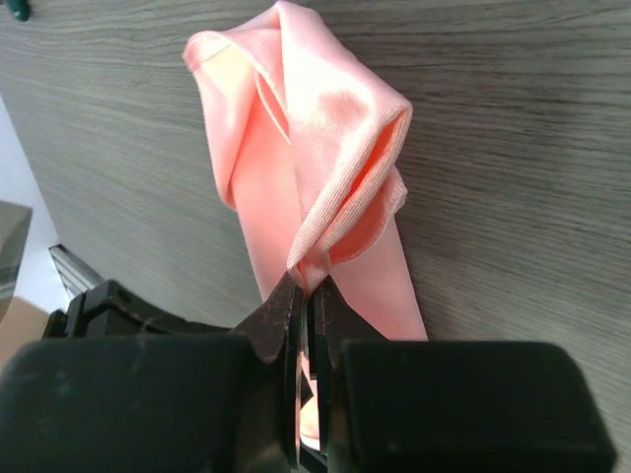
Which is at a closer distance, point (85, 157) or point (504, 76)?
point (504, 76)

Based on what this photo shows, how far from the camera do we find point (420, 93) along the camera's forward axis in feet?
0.425

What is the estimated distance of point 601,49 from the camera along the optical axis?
96 millimetres

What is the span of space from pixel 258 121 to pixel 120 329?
10.4 centimetres

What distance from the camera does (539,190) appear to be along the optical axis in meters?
0.118

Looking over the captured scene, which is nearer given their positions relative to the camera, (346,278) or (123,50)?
(346,278)

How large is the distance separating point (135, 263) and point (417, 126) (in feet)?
1.097

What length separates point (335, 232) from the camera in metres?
0.126

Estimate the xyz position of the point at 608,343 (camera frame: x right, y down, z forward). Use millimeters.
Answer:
(93, 34, 122)

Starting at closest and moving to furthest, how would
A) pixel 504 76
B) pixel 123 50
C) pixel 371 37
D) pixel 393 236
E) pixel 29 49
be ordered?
pixel 504 76 → pixel 371 37 → pixel 393 236 → pixel 123 50 → pixel 29 49

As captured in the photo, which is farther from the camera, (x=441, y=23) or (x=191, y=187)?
(x=191, y=187)

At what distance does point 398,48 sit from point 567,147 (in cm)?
6.1

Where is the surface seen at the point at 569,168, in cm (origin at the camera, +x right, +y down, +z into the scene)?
(7.3, -1.9, 11.0)

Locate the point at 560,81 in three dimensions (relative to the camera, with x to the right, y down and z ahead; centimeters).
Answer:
(6.6, -4.2, 10.3)

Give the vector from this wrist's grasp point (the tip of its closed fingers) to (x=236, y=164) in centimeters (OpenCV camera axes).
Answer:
(-3.7, -5.4, 4.2)

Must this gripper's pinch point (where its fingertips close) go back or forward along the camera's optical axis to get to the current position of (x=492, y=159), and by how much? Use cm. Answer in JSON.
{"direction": "back", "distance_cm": 2.6}

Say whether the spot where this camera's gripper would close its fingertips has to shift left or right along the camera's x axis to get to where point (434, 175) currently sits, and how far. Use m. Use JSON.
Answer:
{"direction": "right", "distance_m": 0.045}

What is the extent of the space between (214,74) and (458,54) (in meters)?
0.103

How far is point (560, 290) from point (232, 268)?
0.193m

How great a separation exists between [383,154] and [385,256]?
0.058 metres

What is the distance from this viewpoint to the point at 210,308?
0.310 meters

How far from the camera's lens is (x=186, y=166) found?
246mm

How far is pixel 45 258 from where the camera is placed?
62.5 cm

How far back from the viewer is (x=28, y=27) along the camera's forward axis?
1.050 ft

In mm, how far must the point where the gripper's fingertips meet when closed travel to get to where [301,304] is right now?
27

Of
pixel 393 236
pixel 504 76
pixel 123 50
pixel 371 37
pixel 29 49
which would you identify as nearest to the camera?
pixel 504 76

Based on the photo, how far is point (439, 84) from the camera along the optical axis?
0.125m
